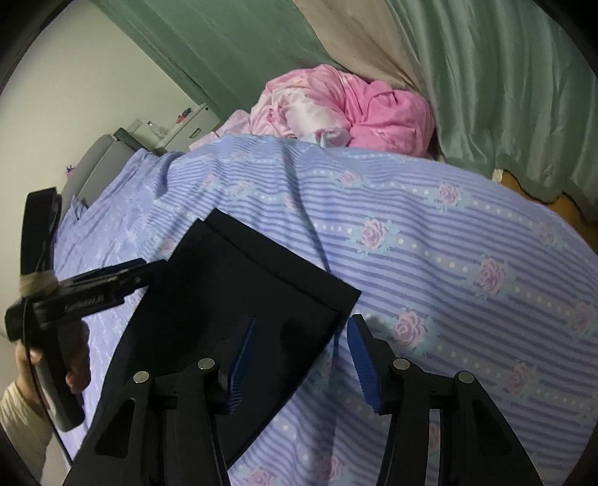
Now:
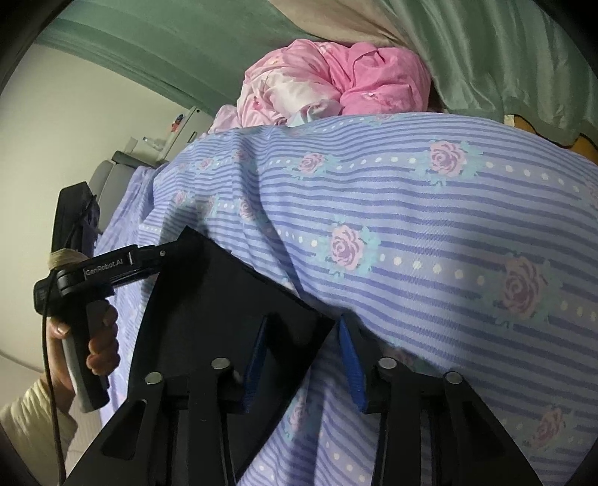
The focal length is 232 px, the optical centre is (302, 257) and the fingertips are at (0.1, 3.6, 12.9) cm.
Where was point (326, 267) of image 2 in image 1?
[355, 247]
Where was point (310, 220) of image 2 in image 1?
[349, 215]
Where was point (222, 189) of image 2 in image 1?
[260, 182]
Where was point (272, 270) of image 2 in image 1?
[307, 249]
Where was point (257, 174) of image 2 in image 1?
[297, 178]
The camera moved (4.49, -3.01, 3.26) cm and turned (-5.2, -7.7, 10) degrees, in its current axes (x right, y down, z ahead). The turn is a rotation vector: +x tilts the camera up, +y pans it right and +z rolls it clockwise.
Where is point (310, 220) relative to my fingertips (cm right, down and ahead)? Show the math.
Same point in image 1: (349, 215)
Lens distortion: small
With the camera's turn undone = (349, 215) rotated by (5.2, 7.7, -10) degrees = (373, 180)
Shift in x = 373 − 310 = 63 px
Pixels from centre = 373 − 302 = 71 px
Depth = (focal length × move right − pixels from centre × move ahead) / shift = (232 × 4.49 − 71 × 3.26) / 63 = (1041.68 − 231.46) / 63 = 810.22 / 63 = 12.9 cm
Right of the camera = (x − centre x) × depth / focal length = (310 − 302) × 12.9 / 232 = 0.4 cm
Down from the camera = (y − centre y) × depth / focal length = (220 − 257) × 12.9 / 232 = -2.1 cm
Offset = (right, down, depth) − fingertips = (0.4, -2.1, 12.9) − (0.1, 3.6, 12.9) = (0.3, -5.7, 0.0) cm
Between the fingers? no
